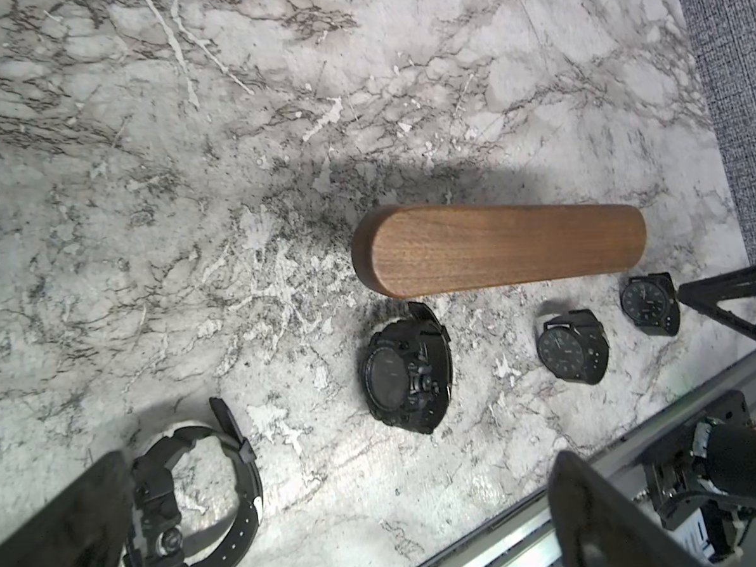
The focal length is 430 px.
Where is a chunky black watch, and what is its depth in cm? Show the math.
Location: (650, 293)
Endpoints: (644, 275), (655, 335)
Span in the image = √((655 − 644)² + (335 − 275)²) = 61 px
True span ≈ 5.8 cm
Distance from the camera = focal length × true span ÷ span in the image = 430 × 5.8 ÷ 61 = 40.9 cm
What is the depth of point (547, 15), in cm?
45.4
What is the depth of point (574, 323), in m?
0.363
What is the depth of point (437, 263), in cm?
24.1
